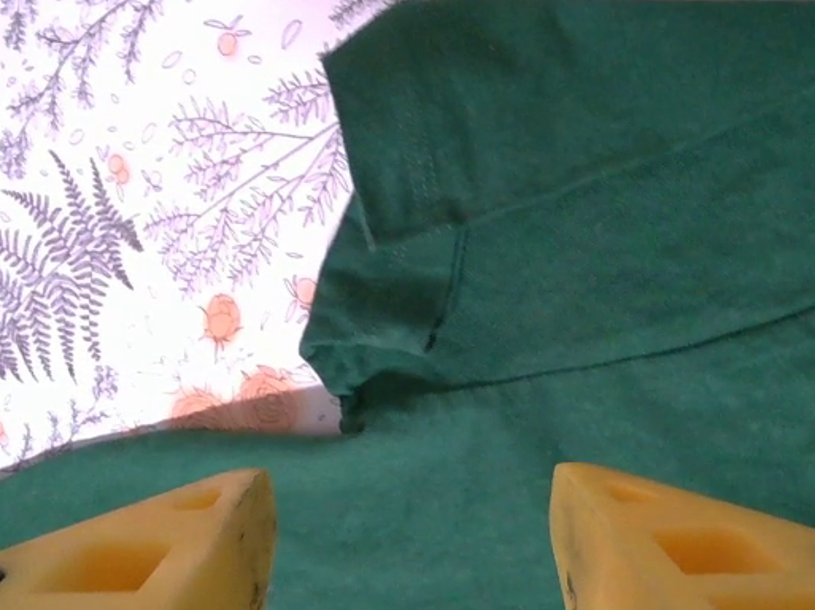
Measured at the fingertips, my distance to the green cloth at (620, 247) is 11 cm.
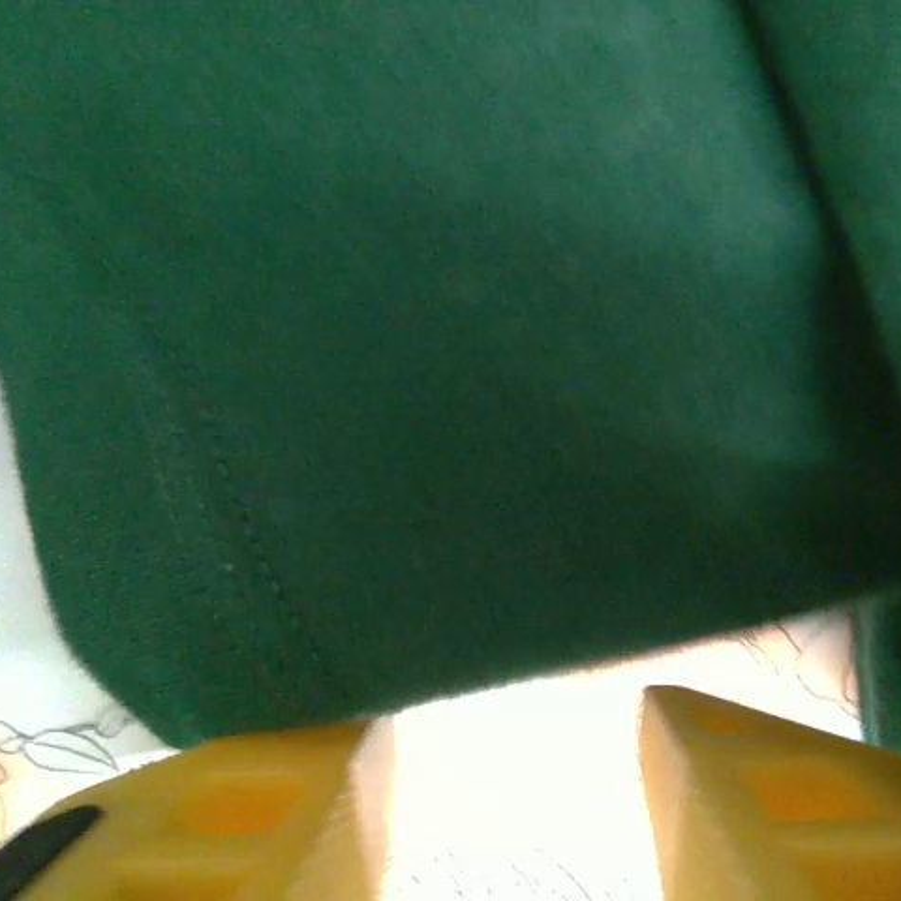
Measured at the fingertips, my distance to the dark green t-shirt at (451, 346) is 5 cm.
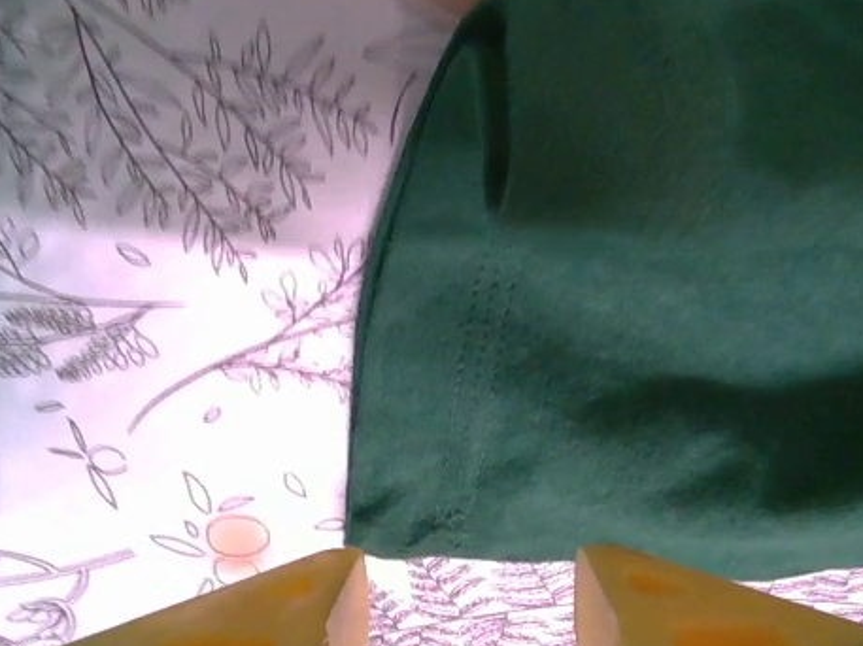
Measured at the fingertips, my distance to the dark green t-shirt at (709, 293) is 7 cm.
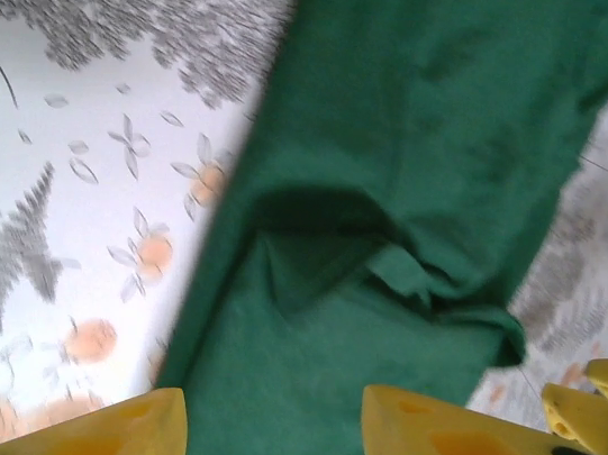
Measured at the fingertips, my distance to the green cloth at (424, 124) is 17 cm.
